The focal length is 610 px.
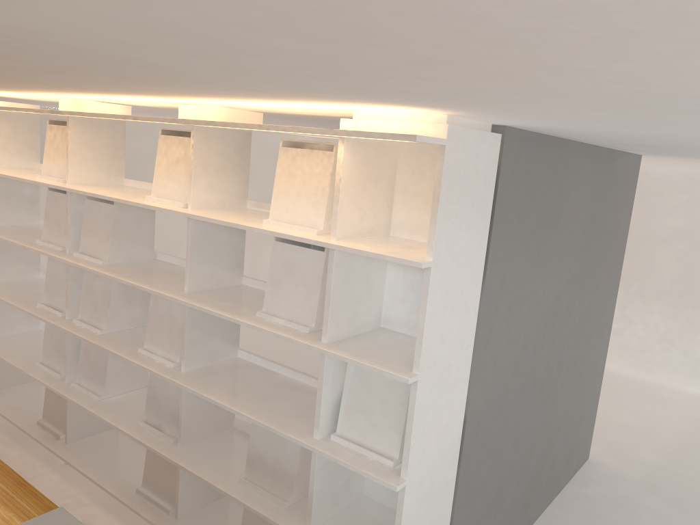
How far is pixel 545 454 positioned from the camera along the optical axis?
115 inches

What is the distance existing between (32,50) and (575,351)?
269 cm

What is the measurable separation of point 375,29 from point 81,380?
113 inches

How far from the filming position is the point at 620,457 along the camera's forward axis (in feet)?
12.3

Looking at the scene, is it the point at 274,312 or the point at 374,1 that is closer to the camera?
the point at 374,1

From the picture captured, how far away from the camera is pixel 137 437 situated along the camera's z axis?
2550mm

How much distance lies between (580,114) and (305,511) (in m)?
1.60

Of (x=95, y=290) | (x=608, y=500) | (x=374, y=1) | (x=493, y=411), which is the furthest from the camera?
(x=608, y=500)

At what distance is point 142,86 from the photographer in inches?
64.4

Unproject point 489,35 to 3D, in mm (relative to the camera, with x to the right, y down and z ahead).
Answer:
(132, -214, 571)

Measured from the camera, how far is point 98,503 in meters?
2.81

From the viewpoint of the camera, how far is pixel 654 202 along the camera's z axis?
16.6 feet

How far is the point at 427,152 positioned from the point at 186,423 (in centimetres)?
147

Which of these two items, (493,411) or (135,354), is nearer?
(493,411)

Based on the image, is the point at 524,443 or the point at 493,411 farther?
the point at 524,443

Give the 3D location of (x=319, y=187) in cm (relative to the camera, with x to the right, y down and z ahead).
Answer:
(-10, -24, 197)

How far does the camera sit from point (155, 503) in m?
2.64

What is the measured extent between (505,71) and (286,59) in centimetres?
30

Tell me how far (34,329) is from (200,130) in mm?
2195

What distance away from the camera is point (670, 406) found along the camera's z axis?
15.3 ft

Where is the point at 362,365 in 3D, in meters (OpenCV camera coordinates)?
(0.04, 0.30, 1.78)

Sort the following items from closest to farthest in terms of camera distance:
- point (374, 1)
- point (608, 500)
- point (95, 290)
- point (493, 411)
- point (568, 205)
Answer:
point (374, 1) → point (493, 411) → point (568, 205) → point (95, 290) → point (608, 500)

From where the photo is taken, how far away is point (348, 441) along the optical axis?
6.38ft
